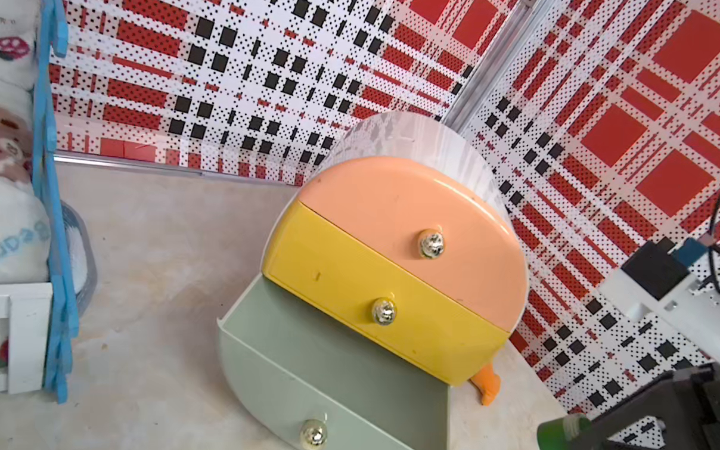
Along the viewing direction, how far away is the spot at x=304, y=93 (cm)? A rough figure will do.
66 centimetres or so.
Estimate depth: the spot at x=101, y=112. Use cm. A rough figure will do.
Close to 53 centimetres.
Tell me which of the spot at x=304, y=43 and the spot at x=183, y=250 sits nearer to the lens.
I'd say the spot at x=183, y=250.
From the camera's point of view, is the spot at x=415, y=264 or the spot at x=117, y=112 farther away?
The more distant is the spot at x=117, y=112.
The spot at x=14, y=99 is how far from the camera (cm)? A rough figure will do.
The depth is 36 centimetres.
